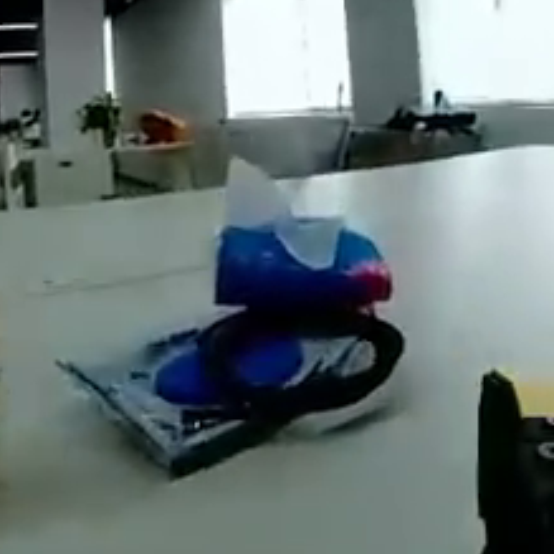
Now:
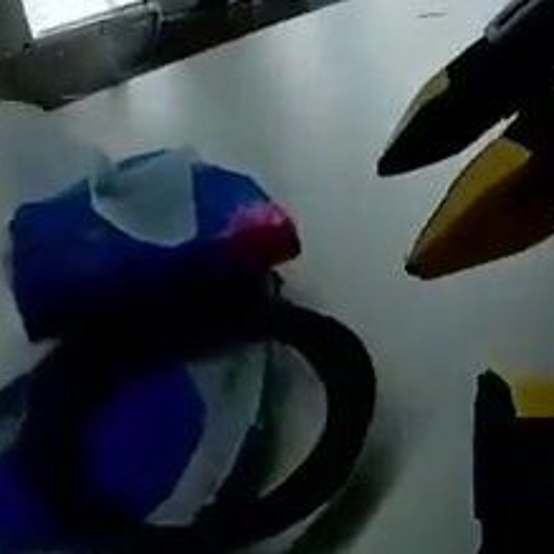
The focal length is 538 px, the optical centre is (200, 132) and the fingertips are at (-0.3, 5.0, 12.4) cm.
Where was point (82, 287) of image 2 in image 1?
[257, 279]
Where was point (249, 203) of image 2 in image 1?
[368, 259]
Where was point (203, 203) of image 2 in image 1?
[340, 251]
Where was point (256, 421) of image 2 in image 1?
[333, 362]
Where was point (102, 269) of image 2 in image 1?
[271, 272]
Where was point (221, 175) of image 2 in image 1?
[356, 238]
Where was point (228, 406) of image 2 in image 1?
[317, 357]
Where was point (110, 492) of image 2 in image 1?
[242, 377]
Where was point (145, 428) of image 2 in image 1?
[268, 358]
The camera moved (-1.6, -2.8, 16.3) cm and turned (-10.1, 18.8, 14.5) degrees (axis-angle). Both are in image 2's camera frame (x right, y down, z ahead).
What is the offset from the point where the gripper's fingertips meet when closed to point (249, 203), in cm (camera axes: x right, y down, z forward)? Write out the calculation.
Same point in image 1: (368, 259)
Lens distortion: too large to triangulate
Depth by eye ≈ 25.7 cm
Right of the camera = (x - centre x) * depth / focal length = (249 - 200) * 25.7 / 538 = 2.3 cm
Down from the camera = (y - centre y) * depth / focal length = (203 - 132) * 25.7 / 538 = 3.4 cm
From the fingertips = (right, down, depth) - fingertips = (2.3, 3.4, 25.7) - (-0.3, 5.0, 12.4) = (2.6, -1.6, 13.3) cm
Is that point where the fingertips would close? no
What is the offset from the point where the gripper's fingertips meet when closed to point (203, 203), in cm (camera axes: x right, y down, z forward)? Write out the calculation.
Same point in image 1: (340, 251)
Lens distortion: too large to triangulate
Depth by eye ≈ 25.8 cm
Right of the camera = (x - centre x) * depth / focal length = (203 - 200) * 25.8 / 538 = 0.1 cm
Down from the camera = (y - centre y) * depth / focal length = (203 - 132) * 25.8 / 538 = 3.4 cm
From the fingertips = (right, down, depth) - fingertips = (0.1, 3.4, 25.8) - (-0.3, 5.0, 12.4) = (0.4, -1.6, 13.4) cm
Is that point where the fingertips would close? no
